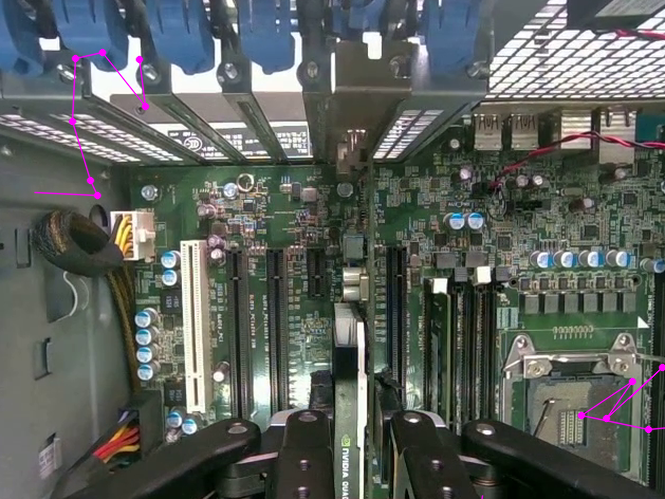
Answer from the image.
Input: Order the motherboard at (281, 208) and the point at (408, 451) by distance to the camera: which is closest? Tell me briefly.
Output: The nearer one is the point at (408, 451).
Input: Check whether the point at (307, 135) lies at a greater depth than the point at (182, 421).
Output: No.
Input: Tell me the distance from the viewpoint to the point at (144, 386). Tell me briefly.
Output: 21.4 cm or so.
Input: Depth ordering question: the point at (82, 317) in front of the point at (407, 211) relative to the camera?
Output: Yes.
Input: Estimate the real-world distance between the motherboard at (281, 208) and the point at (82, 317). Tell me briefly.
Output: Somewhere around 10.4 cm.
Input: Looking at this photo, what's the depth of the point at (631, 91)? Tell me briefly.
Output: Approximately 16.6 cm.
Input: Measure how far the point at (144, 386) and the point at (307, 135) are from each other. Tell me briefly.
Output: I'd say 15.4 cm.
